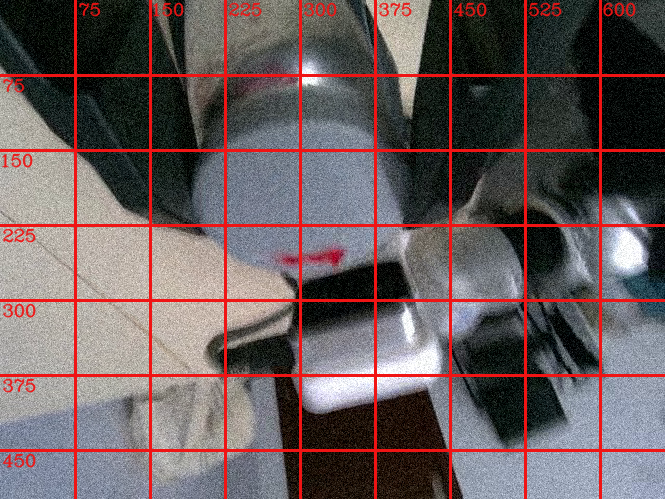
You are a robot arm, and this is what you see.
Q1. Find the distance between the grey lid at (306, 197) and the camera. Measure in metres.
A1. 0.085

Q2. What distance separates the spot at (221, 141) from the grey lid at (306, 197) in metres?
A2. 0.020

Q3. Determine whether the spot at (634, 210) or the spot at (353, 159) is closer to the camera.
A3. spot at (353, 159)

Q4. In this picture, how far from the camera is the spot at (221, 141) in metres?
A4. 0.075

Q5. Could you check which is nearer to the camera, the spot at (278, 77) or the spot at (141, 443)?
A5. spot at (278, 77)

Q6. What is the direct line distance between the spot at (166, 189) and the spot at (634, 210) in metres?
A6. 0.289

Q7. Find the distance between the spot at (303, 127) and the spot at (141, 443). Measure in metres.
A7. 1.186

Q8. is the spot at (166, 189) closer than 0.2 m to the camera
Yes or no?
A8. Yes.

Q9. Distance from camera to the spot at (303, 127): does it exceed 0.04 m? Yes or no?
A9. Yes.

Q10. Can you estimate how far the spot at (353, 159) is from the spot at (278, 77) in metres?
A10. 0.021

